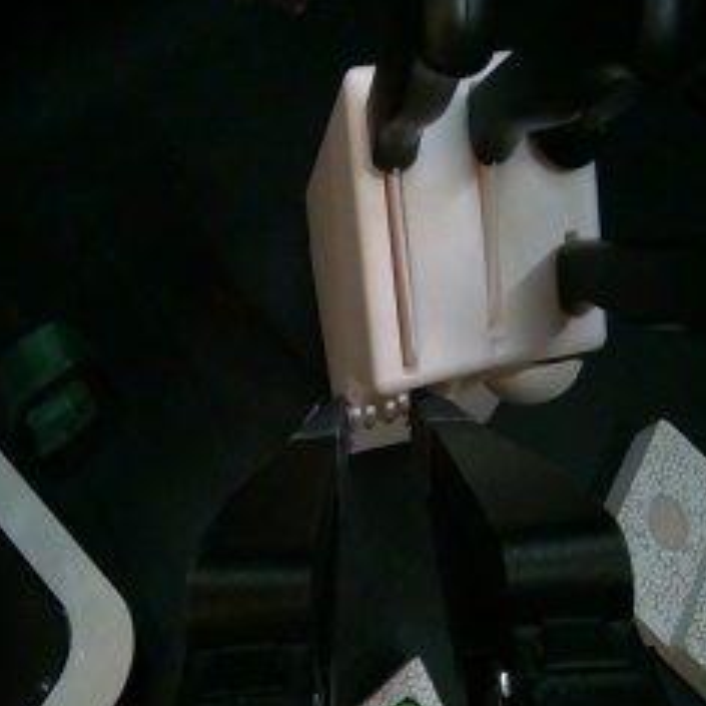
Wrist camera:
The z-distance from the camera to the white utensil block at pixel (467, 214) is 5.4 inches.
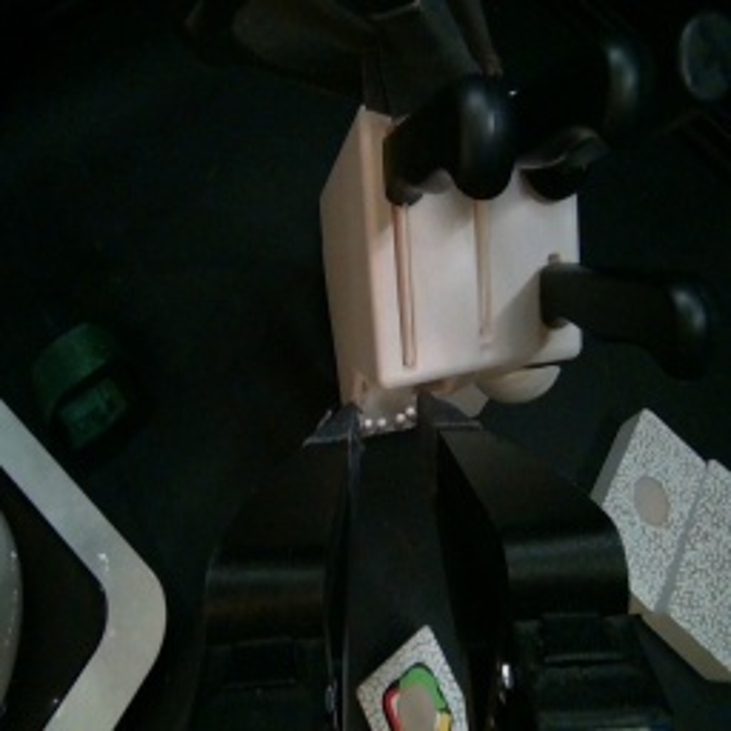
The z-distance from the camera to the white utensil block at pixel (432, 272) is 5.3 inches.
